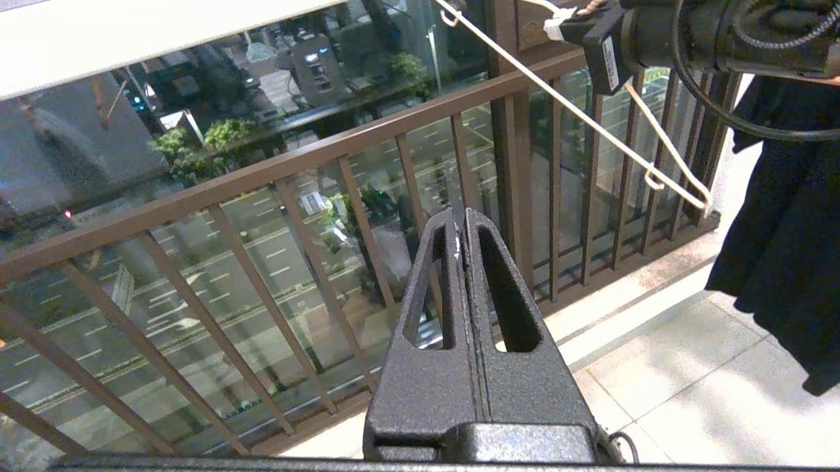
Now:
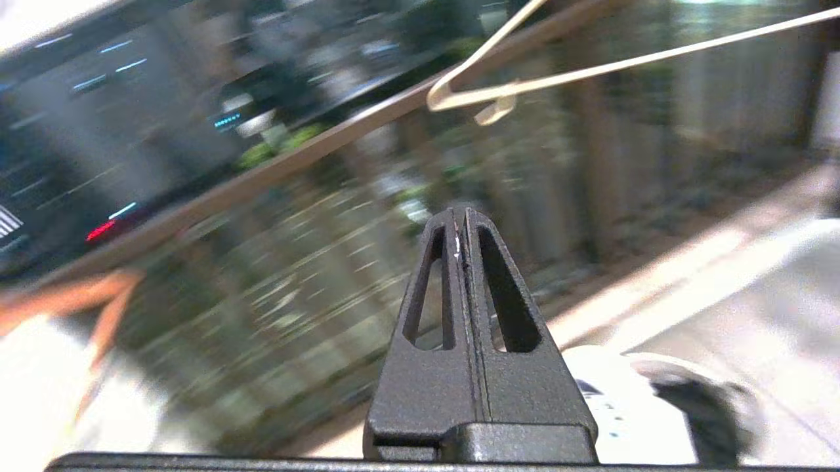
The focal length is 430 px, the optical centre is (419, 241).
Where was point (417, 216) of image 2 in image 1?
[338, 238]
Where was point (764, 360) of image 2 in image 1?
[647, 404]
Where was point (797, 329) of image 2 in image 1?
[676, 378]
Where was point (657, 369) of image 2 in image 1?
hidden
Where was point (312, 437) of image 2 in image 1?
out of view
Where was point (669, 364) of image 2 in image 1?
hidden
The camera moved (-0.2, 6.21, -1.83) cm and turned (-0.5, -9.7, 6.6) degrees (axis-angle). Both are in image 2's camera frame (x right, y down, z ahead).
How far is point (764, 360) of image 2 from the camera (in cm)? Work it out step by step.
In image 1: (647, 404)
Lens distortion: small
With the camera's turn undone = (647, 404) rotated by (0.5, 9.7, -6.6) degrees = (770, 384)
Shift in y = 384 − 360 = 24 px
Pixels from centre = 384 − 241 = 143 px
Depth = (focal length × move down − pixels from centre × move ahead) / shift = (430 × 6.21 − 143 × (-1.83)) / 24 = (2670.3 − (-261.69)) / 24 = 2931.99 / 24 = 122.2 cm
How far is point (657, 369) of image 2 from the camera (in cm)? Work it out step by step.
In image 1: hidden, so can't triangulate
Depth by eye ≈ 98.2 cm
